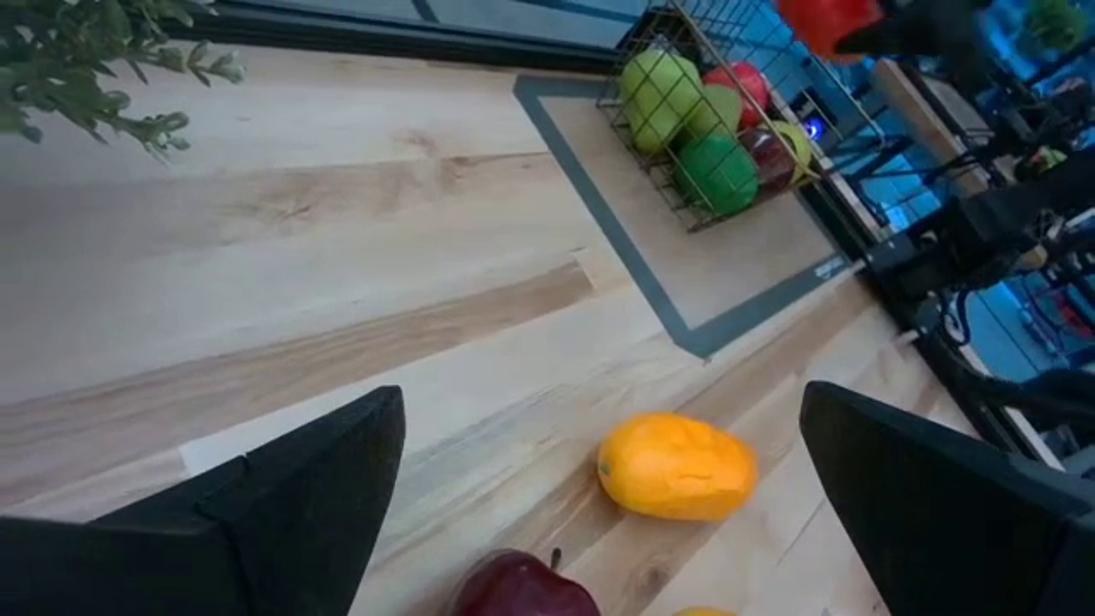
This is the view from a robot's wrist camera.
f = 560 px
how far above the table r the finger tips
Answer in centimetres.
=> ~18.1 centimetres
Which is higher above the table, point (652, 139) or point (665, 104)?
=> Point (665, 104)
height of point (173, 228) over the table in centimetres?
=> ~0.0 centimetres
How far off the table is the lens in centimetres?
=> ~26.1 centimetres
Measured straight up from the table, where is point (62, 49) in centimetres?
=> ~11.0 centimetres
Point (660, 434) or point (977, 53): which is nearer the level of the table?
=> Point (660, 434)
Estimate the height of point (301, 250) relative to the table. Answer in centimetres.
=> ~0.0 centimetres
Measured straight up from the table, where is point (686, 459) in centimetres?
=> ~4.9 centimetres
